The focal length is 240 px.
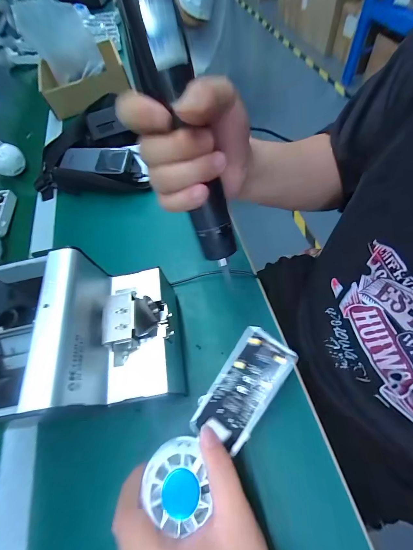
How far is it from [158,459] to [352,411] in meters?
0.262

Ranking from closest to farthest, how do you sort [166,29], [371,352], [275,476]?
1. [166,29]
2. [275,476]
3. [371,352]

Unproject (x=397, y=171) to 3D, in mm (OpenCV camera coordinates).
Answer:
(176, -97, 220)

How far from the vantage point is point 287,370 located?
0.224 meters

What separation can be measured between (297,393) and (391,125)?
297mm

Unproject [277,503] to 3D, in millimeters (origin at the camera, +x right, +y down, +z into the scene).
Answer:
(65, 210, 247)

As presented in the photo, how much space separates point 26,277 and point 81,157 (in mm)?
309

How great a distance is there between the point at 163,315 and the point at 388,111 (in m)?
0.293

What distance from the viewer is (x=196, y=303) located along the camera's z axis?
13.14 inches

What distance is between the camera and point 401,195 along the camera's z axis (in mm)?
225

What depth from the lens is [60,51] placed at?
1.924ft

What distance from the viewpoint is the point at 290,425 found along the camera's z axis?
0.946ft

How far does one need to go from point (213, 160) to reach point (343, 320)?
0.889 feet

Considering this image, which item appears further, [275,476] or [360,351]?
[360,351]

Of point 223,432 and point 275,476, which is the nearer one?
point 223,432

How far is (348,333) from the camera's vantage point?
0.320 meters

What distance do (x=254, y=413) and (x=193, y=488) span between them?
71 mm

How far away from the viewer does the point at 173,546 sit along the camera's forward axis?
0.587 ft

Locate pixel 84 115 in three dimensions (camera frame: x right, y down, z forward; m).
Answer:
(-0.231, -0.304, 0.436)

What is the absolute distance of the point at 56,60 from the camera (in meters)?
0.607

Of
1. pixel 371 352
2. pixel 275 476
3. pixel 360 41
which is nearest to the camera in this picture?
pixel 275 476

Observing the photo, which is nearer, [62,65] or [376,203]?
[376,203]

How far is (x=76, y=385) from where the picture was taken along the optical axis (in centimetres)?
18.2
